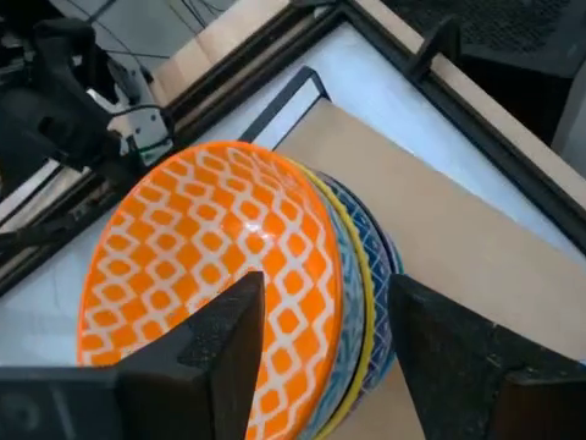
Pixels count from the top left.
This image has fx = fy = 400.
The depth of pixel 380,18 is 49 cm.
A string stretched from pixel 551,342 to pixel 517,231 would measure 6 cm.
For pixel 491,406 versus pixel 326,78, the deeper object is pixel 326,78.
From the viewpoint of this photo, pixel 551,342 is 20 cm away.
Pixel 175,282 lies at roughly 20 cm from the camera.
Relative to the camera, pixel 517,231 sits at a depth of 23 cm.
